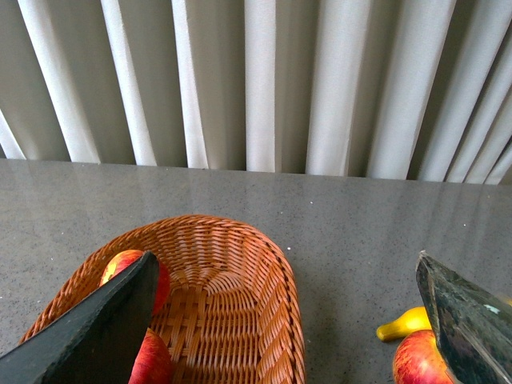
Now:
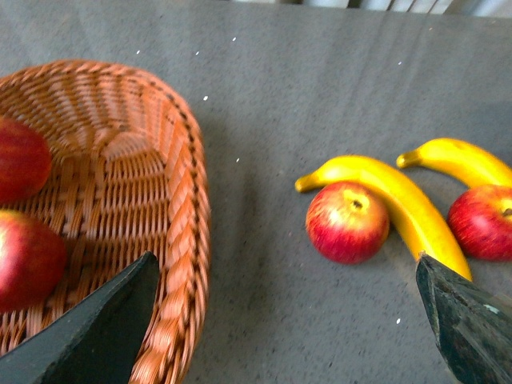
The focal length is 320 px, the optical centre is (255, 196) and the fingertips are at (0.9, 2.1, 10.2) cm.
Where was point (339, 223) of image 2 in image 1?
[431, 372]
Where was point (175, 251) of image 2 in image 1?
[268, 383]
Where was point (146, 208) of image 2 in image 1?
[239, 340]
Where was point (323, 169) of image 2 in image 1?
[405, 318]
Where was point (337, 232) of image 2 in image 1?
[430, 382]
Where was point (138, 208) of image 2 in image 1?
[232, 339]
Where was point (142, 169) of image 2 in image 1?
[236, 304]
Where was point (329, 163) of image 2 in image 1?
[410, 313]
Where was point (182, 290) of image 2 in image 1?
out of view
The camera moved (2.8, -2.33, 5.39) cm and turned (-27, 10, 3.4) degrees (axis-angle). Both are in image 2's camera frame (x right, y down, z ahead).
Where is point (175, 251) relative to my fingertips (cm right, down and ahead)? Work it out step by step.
In image 1: (268, 383)
Lens distortion: small
With the camera's turn undone = (268, 383) rotated by (27, -10, -3.4) degrees = (218, 215)
Disparity in x = 218 − 175 = 43 px
Pixels from centre = 218 − 255 = -37 px
Depth = (focal length × move right − pixels from centre × move ahead) ÷ disparity = (320 × 2.8 − (-37) × 5.39) ÷ 43 = (896 − (-199.43)) ÷ 43 = 1095.43 ÷ 43 = 25.5 cm
Right of the camera = (x − centre x) × depth ÷ focal length = (175 − 255) × 25.5 ÷ 320 = -6.4 cm
Down from the camera = (y − centre y) × depth ÷ focal length = (251 − 196) × 25.5 ÷ 320 = 4.4 cm
Offset = (right, down, depth) − fingertips = (-6.4, 4.4, 25.5) − (0.9, 2.1, 10.2) = (-7.3, 2.3, 15.3) cm
Between the fingers? no
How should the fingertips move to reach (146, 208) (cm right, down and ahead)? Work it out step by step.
In image 1: (239, 340)
Lens distortion: small
With the camera's turn undone = (239, 340) rotated by (27, -10, -3.4) degrees = (189, 184)
Disparity in x = 189 − 146 = 43 px
Pixels from centre = 189 − 255 = -66 px
Depth = (focal length × move right − pixels from centre × move ahead) ÷ disparity = (320 × 2.8 − (-66) × 5.39) ÷ 43 = (896 − (-355.74)) ÷ 43 = 1251.74 ÷ 43 = 29.1 cm
Right of the camera = (x − centre x) × depth ÷ focal length = (146 − 255) × 29.1 ÷ 320 = -9.9 cm
Down from the camera = (y − centre y) × depth ÷ focal length = (208 − 196) × 29.1 ÷ 320 = 1.1 cm
Offset = (right, down, depth) − fingertips = (-9.9, 1.1, 29.1) − (0.9, 2.1, 10.2) = (-10.8, -1.0, 18.9) cm
Between the fingers? no
